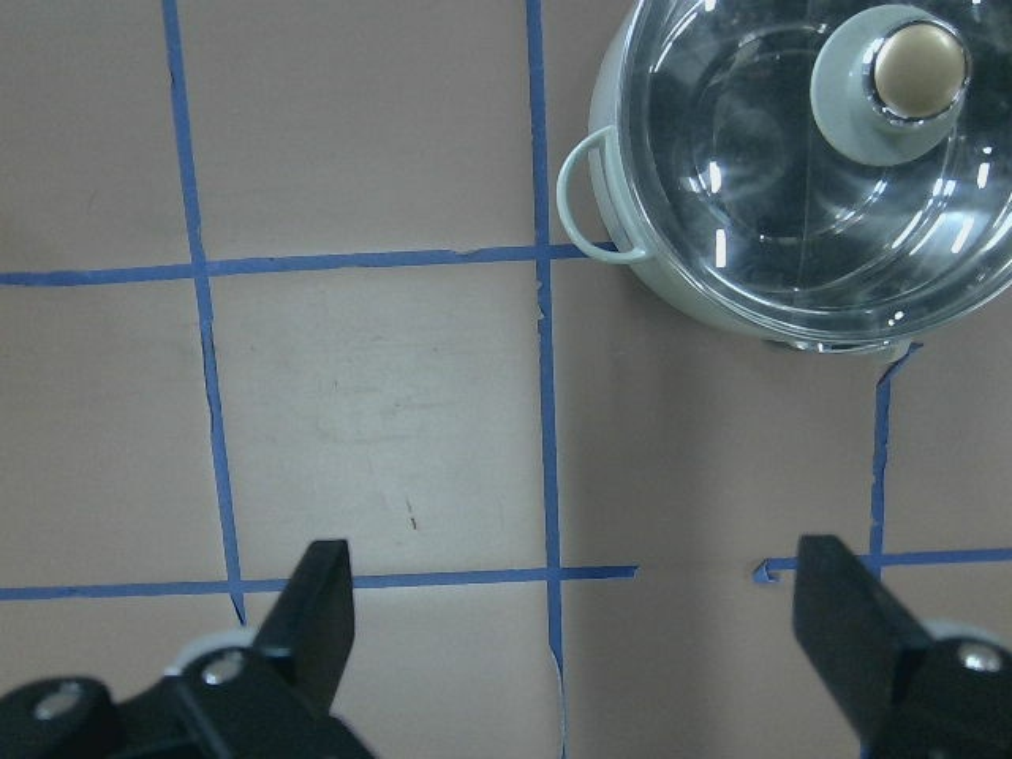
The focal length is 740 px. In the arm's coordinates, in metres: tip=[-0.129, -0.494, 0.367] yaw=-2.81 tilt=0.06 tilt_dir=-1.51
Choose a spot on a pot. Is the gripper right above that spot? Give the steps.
Pot: at (759, 302)
Spot straight below the gripper: (538, 356)
Error right in the picture ≈ 0.112 m
Error up in the picture ≈ 0.042 m
Picture right, in the arm's axes = (cos(yaw), sin(yaw)) = (cos(-2.81), sin(-2.81)) = (-0.946, -0.326)
Picture up, in the arm's axes = (-sin(yaw), cos(yaw)) = (0.326, -0.946)
Move = error right × picture right + error up × picture up = 0.112 × (-0.946, -0.326) + 0.042 × (0.326, -0.946) = (-0.092, -0.076) m
Goal = tip + move = (-0.129, -0.494) + (-0.092, -0.076) = (-0.221, -0.570) m
Distance to move = √((-0.092)² + (-0.076)²) = 0.119 m
Lined up (within 0.02 m)? 0.119 ≥ 0.02, so no
